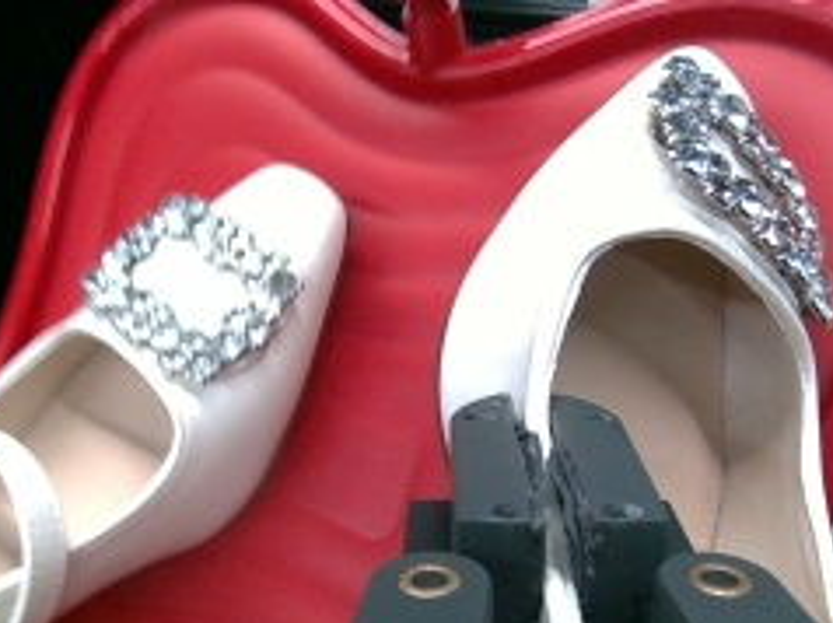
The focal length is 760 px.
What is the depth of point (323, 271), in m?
0.207
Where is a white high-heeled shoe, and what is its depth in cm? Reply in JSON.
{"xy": [96, 463], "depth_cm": 22.2}
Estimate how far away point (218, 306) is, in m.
0.192
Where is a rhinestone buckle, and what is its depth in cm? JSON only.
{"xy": [194, 348], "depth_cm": 18.8}
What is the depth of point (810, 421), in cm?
15.5
